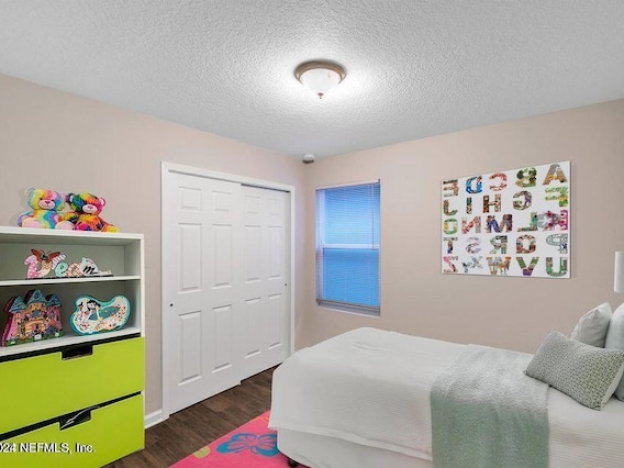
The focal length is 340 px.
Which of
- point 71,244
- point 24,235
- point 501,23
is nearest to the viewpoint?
point 501,23

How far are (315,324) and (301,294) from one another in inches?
16.0

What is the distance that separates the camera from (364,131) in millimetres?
3221

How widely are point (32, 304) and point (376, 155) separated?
3.16 meters

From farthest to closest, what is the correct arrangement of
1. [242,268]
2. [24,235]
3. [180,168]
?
[242,268], [180,168], [24,235]

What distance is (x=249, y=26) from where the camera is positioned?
170 centimetres

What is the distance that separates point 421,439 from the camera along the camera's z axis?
5.44 feet

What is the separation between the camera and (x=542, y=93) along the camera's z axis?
2365 millimetres

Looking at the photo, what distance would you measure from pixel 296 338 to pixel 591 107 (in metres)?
3.69

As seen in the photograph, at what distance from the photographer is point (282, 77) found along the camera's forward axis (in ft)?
7.21

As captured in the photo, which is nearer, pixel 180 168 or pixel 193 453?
pixel 193 453

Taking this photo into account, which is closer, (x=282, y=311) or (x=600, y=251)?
(x=600, y=251)

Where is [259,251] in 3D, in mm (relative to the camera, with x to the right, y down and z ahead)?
(-573, 190, 3859)

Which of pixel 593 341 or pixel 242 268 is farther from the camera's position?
pixel 242 268

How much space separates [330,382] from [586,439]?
3.90 feet

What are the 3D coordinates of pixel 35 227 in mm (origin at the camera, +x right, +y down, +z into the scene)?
(-1554, -34, 2018)

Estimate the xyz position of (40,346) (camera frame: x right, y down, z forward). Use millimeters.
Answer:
(-1526, 634, 2012)

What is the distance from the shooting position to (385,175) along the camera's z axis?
3704 mm

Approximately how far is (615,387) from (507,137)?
2.16m

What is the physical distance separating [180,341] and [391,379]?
80.6 inches

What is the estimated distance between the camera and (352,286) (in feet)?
13.2

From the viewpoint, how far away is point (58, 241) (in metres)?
2.29

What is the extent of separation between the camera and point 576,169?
2612 millimetres
